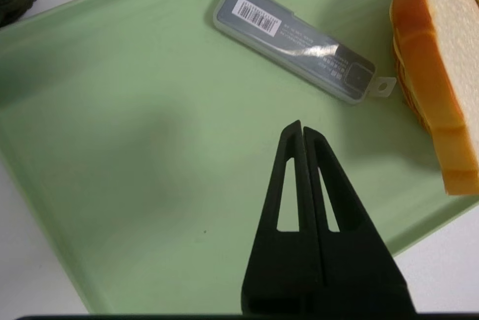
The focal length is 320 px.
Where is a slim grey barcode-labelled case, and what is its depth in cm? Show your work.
Position in the image: (300, 47)
Edge pixels: (220, 0), (386, 96)
Apparent size = √((386 − 220)² + (96 − 0)²) = 192 px
Real size ≈ 13.7 cm
Distance from the camera = focal length × real size / apparent size = 320 × 13.7 / 192 = 22.8 cm
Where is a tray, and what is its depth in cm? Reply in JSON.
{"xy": [109, 162], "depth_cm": 22.2}
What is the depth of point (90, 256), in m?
0.22
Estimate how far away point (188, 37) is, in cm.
23.1
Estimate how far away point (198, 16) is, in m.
0.23
